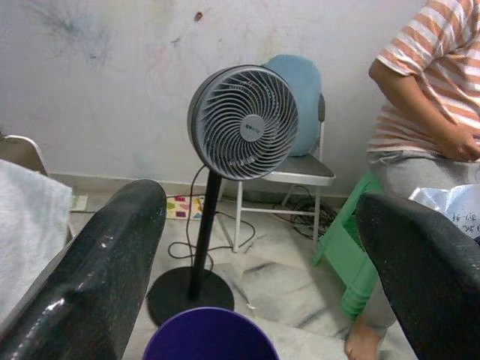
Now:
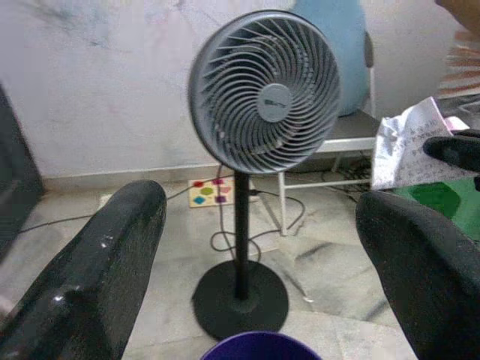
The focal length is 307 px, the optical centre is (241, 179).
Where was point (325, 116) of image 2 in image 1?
[286, 144]
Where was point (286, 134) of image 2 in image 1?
[257, 153]
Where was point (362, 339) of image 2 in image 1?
[293, 342]
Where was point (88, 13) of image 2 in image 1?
[93, 31]
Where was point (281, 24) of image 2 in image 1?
[264, 76]
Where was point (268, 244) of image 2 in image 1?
[220, 257]
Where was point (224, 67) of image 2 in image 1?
[222, 96]
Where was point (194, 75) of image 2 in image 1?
[200, 97]
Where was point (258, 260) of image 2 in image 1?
[210, 269]
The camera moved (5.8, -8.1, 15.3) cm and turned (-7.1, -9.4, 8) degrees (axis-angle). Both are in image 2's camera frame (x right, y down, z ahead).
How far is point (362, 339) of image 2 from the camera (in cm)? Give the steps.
In image 1: (293, 342)
Lens distortion: small
Without the rotation = (293, 342) rotated by (7.1, 9.4, -8) degrees = (362, 290)
Disparity in y = 290 - 339 = -49 px
Pixels from centre = 290 - 179 = 111 px
Depth = (focal length × move down - pixels from centre × move ahead) / disparity = (307 × (-8.1) - 111 × 15.3) / (-49) = (-2486.7 - 1698.3) / (-49) = -4185 / (-49) = 85.4 cm
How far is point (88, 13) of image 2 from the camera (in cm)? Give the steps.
In image 1: (93, 31)
Lens distortion: small
Without the rotation = (93, 31) rotated by (7.1, 9.4, -8) degrees = (123, 13)
Disparity in x = 123 - 88 = 35 px
Pixels from centre = 123 - 241 = -118 px
Depth = (focal length × move right - pixels from centre × move ahead) / disparity = (307 × 5.8 - (-118) × 15.3) / 35 = (1780.6 - (-1805.4)) / 35 = 3586 / 35 = 102.5 cm
